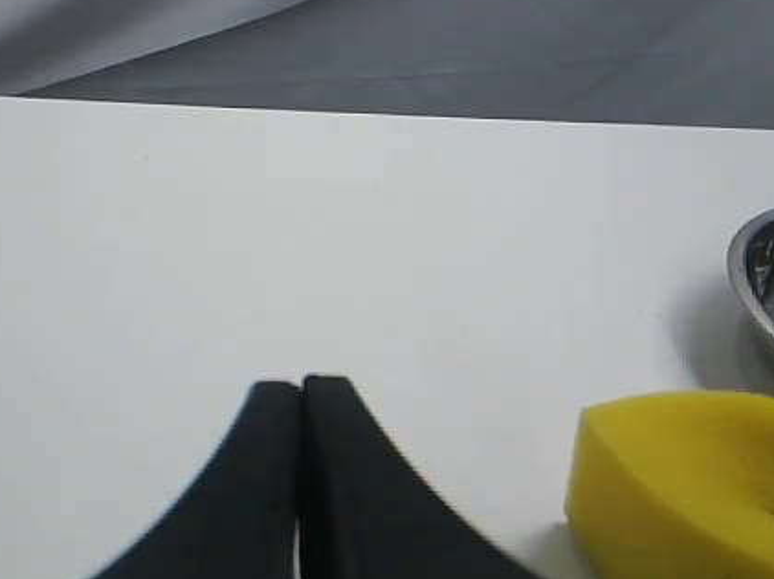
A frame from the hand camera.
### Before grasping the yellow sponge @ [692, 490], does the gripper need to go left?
no

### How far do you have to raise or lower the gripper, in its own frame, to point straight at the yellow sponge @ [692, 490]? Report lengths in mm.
down: 85

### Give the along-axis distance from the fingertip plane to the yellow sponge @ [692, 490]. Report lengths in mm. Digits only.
116

